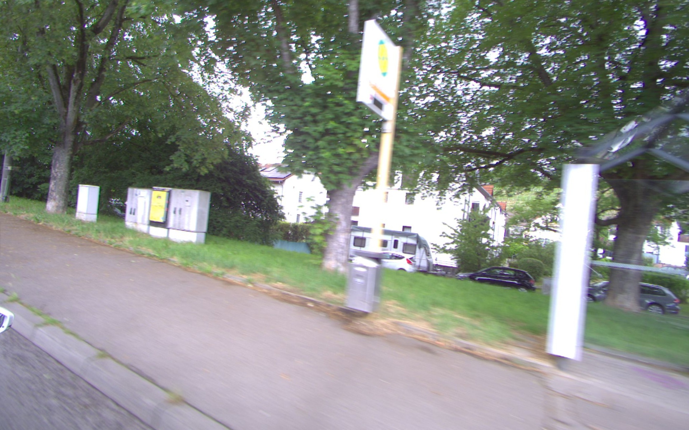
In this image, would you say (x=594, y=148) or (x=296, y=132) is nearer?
(x=594, y=148)

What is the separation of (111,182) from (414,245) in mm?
16413

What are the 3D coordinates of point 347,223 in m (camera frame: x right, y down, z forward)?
(0.04, -0.02, 7.52)

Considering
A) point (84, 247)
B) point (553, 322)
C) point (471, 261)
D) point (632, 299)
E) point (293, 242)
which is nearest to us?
point (553, 322)

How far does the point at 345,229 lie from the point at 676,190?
9.51 metres

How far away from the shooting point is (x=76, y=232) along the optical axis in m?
9.22

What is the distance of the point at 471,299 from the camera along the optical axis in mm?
6544

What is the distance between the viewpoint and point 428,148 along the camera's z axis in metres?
7.32

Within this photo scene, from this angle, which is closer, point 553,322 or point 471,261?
point 553,322

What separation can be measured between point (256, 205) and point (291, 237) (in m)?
8.49

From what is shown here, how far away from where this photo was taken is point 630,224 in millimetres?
10077

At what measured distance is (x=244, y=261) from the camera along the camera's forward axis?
24.8ft

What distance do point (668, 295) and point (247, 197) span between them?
788 inches

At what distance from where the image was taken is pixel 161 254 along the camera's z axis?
7.36 m

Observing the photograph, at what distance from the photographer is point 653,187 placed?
9.65 metres

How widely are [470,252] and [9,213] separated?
72.5 ft

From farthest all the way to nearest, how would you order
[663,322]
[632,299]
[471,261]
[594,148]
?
[471,261], [632,299], [663,322], [594,148]

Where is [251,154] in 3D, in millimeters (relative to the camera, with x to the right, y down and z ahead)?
(-4961, -3534, 18470)

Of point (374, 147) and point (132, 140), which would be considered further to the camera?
point (132, 140)

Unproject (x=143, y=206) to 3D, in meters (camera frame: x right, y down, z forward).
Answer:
(-6.09, -0.51, 10.66)

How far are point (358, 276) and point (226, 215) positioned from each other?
43.9 ft

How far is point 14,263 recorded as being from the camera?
5.72 metres

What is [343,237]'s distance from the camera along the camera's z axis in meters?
7.50
